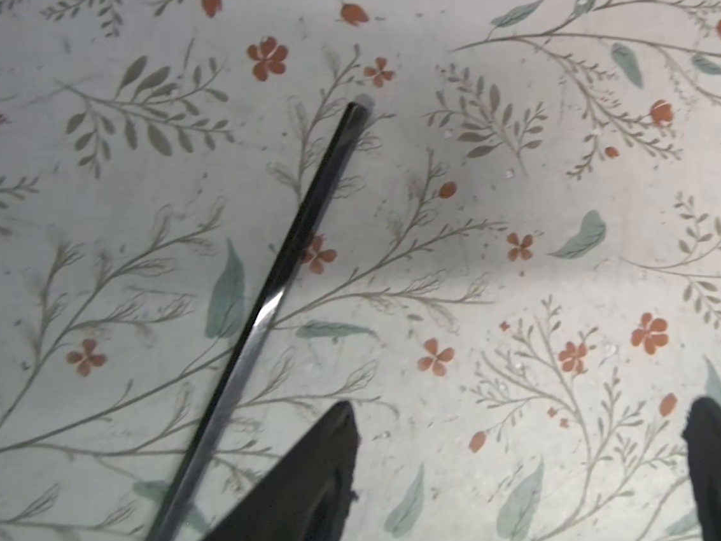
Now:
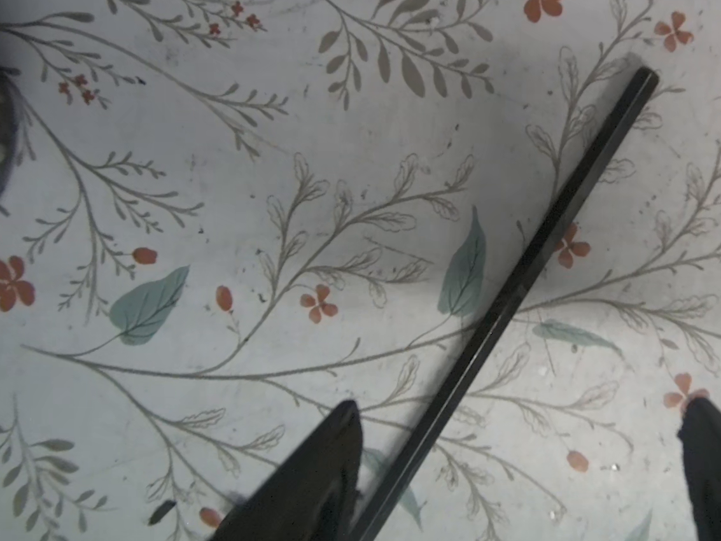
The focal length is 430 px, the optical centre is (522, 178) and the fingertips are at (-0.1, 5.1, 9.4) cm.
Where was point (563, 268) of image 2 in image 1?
[315, 275]
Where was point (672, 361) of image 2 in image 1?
[419, 331]
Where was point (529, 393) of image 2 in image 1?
[300, 389]
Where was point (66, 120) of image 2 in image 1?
out of view
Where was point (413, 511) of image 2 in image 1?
[202, 529]
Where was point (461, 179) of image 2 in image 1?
[213, 219]
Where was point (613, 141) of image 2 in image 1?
[341, 164]
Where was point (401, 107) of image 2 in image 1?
[151, 168]
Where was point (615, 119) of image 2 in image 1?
[334, 146]
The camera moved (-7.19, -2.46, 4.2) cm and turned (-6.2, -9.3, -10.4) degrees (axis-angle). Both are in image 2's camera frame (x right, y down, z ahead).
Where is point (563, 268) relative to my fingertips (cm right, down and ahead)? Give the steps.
In image 1: (315, 275)
Lens distortion: small
Without the rotation = (315, 275) rotated by (6.2, 9.3, 10.4) degrees = (389, 193)
Disparity in x = 389 − 563 = -174 px
Pixels from centre = 389 − 522 = -133 px
Depth = (focal length × move right − pixels from centre × move ahead) / disparity = (430 × (-7.19) − (-133) × 4.2) / (-174) = (-3091.7 − (-558.6)) / (-174) = -2533.1 / (-174) = 14.6 cm
Right of the camera ≈ 1.4 cm
Down from the camera ≈ 2.8 cm
From the fingertips = (right, down, depth) − fingertips = (1.4, 2.8, 14.6) − (-0.1, 5.1, 9.4) = (1.5, -2.3, 5.2) cm
Between the fingers? no
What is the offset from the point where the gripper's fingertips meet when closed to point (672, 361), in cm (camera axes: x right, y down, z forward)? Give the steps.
In image 1: (419, 331)
Lens distortion: small
Without the rotation = (419, 331) rotated by (6.2, 9.3, 10.4) degrees = (472, 263)
Disparity in x = 472 − 672 = -200 px
Pixels from centre = 472 − 522 = -50 px
Depth = (focal length × move right − pixels from centre × move ahead) / disparity = (430 × (-7.19) − (-50) × 4.2) / (-200) = (-3091.7 − (-210)) / (-200) = -2881.7 / (-200) = 14.4 cm
Right of the camera ≈ 5.0 cm
Down from the camera ≈ 5.7 cm
From the fingertips = (right, down, depth) − fingertips = (5.0, 5.7, 14.4) − (-0.1, 5.1, 9.4) = (5.1, 0.6, 5.0) cm
Between the fingers? no
